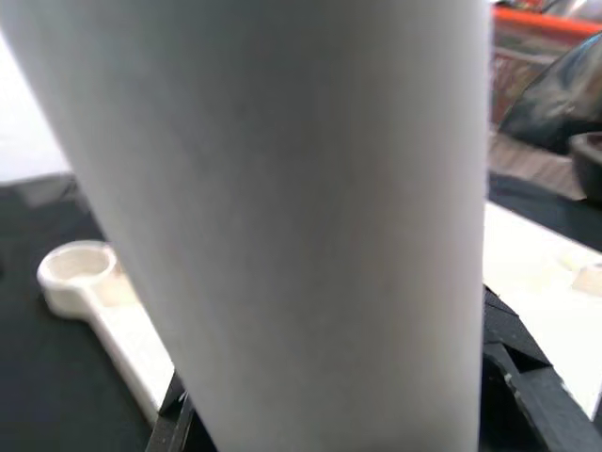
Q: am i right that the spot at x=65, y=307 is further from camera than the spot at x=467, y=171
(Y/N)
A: Y
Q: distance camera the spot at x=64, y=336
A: 253 mm
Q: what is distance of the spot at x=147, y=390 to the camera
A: 227 mm
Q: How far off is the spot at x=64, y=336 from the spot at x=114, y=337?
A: 36 mm
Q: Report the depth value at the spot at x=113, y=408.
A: 224 mm
